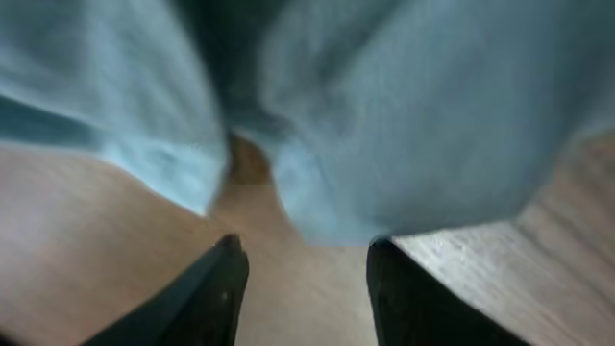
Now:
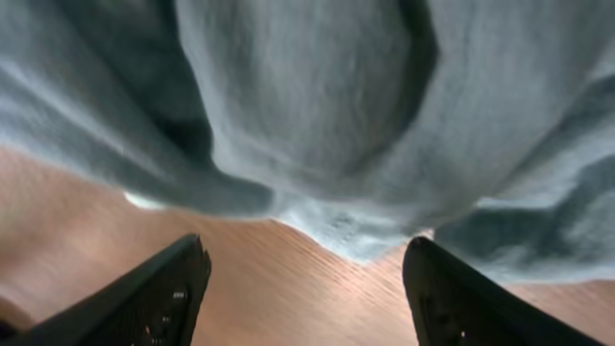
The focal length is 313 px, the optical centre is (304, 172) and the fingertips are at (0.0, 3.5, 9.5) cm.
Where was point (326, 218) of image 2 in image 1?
[143, 155]
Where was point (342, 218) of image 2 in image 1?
[161, 155]
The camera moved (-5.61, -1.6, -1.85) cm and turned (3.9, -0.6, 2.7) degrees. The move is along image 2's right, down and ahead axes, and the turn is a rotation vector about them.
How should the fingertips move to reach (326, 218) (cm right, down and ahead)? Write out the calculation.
Same point in image 1: (143, 155)
Lens distortion: small
With the camera's turn undone = (143, 155) rotated by (-3.9, 0.6, -2.7) degrees = (147, 184)
Disparity in x = 147 - 326 = -179 px
Pixels from centre = 147 - 304 = -157 px
Depth = (focal length * move right - pixels from centre * move ahead) / disparity = (313 * (-5.61) - (-157) * (-1.85)) / (-179) = (-1755.93 - 290.45) / (-179) = -2046.38 / (-179) = 11.4 cm
Right of the camera = (x - centre x) * depth / focal length = (326 - 304) * 11.4 / 313 = 0.8 cm
Down from the camera = (y - centre y) * depth / focal length = (218 - 172) * 11.4 / 313 = 1.7 cm
From the fingertips = (right, down, depth) - fingertips = (0.8, 1.7, 11.4) - (0.0, 3.5, 9.5) = (0.8, -1.8, 1.9) cm
Between the fingers? no
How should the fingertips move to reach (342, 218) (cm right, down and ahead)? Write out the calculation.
Same point in image 1: (161, 155)
Lens distortion: small
With the camera's turn undone = (161, 155) rotated by (-3.9, 0.6, -2.7) degrees = (165, 183)
Disparity in x = 165 - 342 = -177 px
Pixels from centre = 165 - 304 = -139 px
Depth = (focal length * move right - pixels from centre * move ahead) / disparity = (313 * (-5.61) - (-139) * (-1.85)) / (-177) = (-1755.93 - 257.15) / (-177) = -2013.08 / (-177) = 11.4 cm
Right of the camera = (x - centre x) * depth / focal length = (342 - 304) * 11.4 / 313 = 1.4 cm
Down from the camera = (y - centre y) * depth / focal length = (218 - 172) * 11.4 / 313 = 1.7 cm
From the fingertips = (right, down, depth) - fingertips = (1.4, 1.7, 11.4) - (0.0, 3.5, 9.5) = (1.4, -1.8, 1.9) cm
Between the fingers? no
